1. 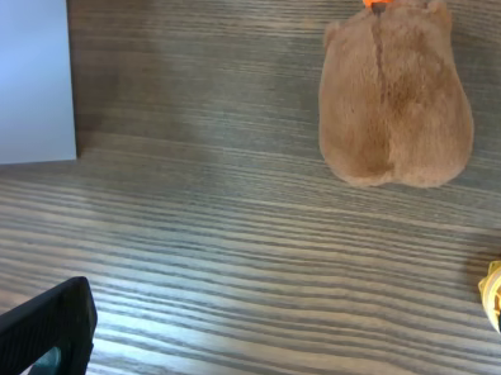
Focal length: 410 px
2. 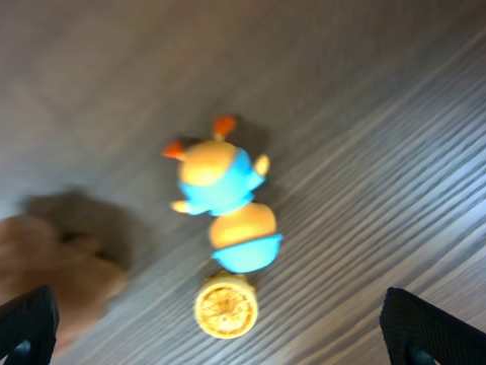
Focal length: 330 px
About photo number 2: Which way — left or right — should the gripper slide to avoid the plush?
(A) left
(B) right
B

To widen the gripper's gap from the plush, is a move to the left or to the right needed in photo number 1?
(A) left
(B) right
A

